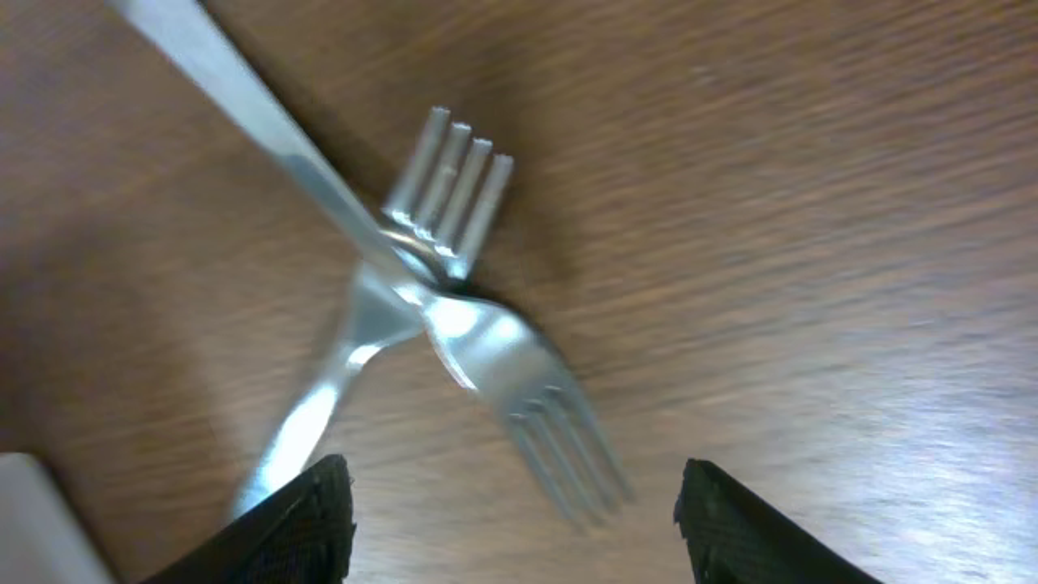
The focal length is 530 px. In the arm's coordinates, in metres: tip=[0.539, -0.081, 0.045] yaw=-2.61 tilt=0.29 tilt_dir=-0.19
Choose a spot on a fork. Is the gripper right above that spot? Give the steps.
Fork: pixel (441, 234)
Where the gripper would land: (555, 376)
Error right in the image ~ -0.030 m
Error up in the image ~ 0.037 m
Image right, in the arm's axes = (cos(yaw), sin(yaw)) = (cos(-2.61), sin(-2.61)) = (-0.862, -0.507)
Image up, in the arm's axes = (-sin(yaw), cos(yaw)) = (0.507, -0.862)
Move = error right * image right + error up * image up = -0.030 * (-0.862, -0.507) + 0.037 * (0.507, -0.862) = (0.045, -0.017) m
Goal = tip + move = (0.539, -0.081) + (0.045, -0.017) = (0.584, -0.098) m
Distance to move = sqrt(0.045**2 + (-0.017)**2) = 0.048 m
Lined up (within 0.02 m)? 0.048 >= 0.02, so no
